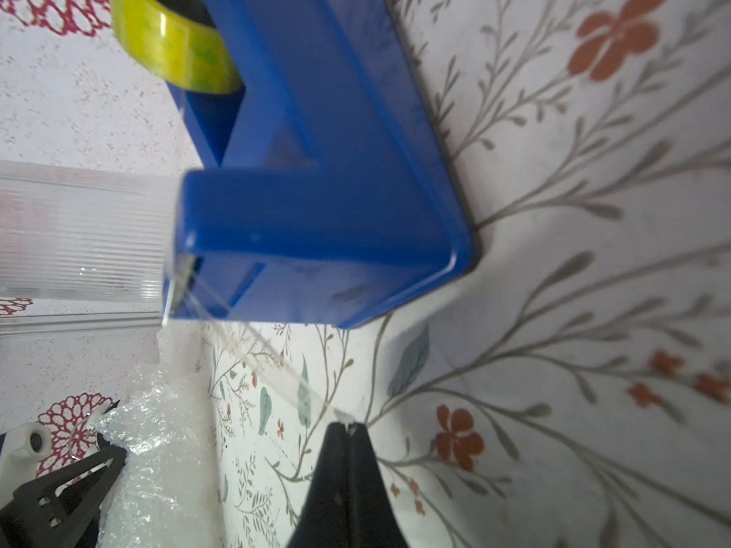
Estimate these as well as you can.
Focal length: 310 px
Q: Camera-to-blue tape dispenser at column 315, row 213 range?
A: 5.7 centimetres
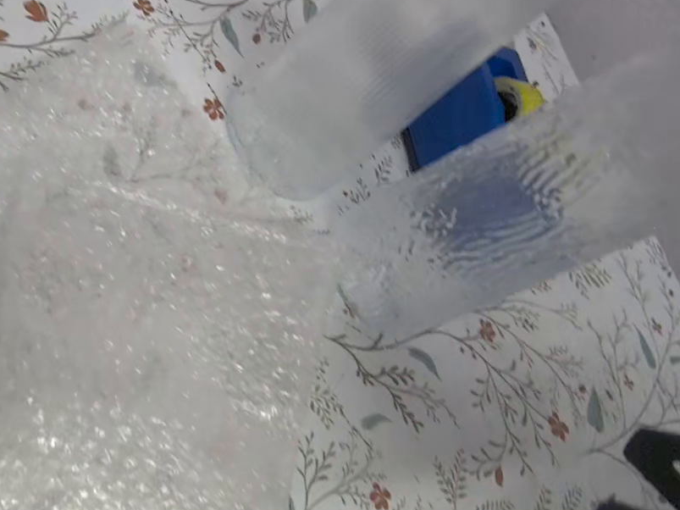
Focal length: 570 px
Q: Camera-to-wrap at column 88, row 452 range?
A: 22.7 centimetres
